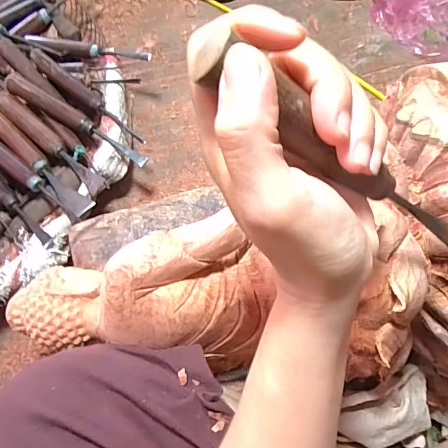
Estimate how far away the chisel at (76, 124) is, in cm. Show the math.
Endpoints: (6, 78), (146, 163)
True size ≈ 18.7 cm
Size in the image = √((146 - 6)² + (163 - 78)²) = 164 px
Focal length ≈ 400 px
Depth = focal length × true size / size in the image = 400 × 18.7 / 164 = 45.6 cm
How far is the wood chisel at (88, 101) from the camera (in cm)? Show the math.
Endpoints: (30, 53), (144, 142)
True size ≈ 17.1 cm
Size in the image = √((144 - 30)² + (142 - 53)²) = 145 px
Depth = focal length × true size / size in the image = 400 × 17.1 / 145 = 47.2 cm
